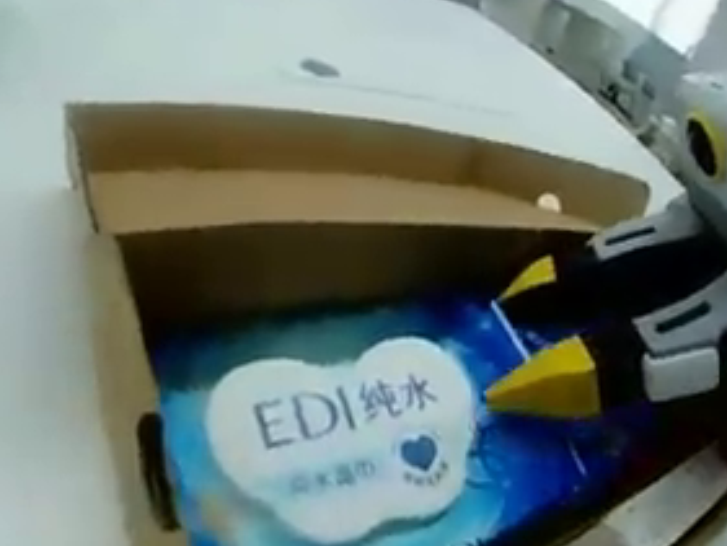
depth check: the spot at <557, 47> vs the blue wipes pack near <350, 433>, which is farther
The spot at <557, 47>.
Between the flat white carton near <648, 511> and the spot at <3, 135>, which is further from where the shot was taken?
The spot at <3, 135>.
Depth of the spot at <552, 47> from the viewer (m)?
Approx. 4.47 meters.
Along the viewing direction, how far away is the spot at <296, 482> (m)?
Approx. 0.17 meters.
Check which of the spot at <407, 151> and the spot at <578, 42> is farther from the camera.
The spot at <578, 42>.
